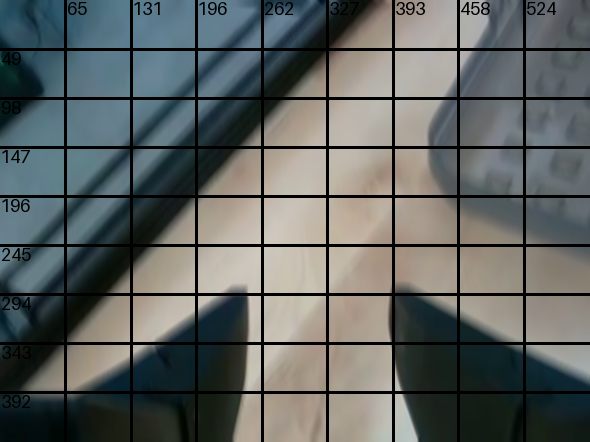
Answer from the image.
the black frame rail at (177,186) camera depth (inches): 9.0
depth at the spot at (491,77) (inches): 7.6
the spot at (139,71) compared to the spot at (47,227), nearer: spot at (47,227)
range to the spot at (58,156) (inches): 74.0
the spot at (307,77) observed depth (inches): 10.3
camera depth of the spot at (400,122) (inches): 8.6
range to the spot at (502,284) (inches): 6.3
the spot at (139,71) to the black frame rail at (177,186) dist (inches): 79.4
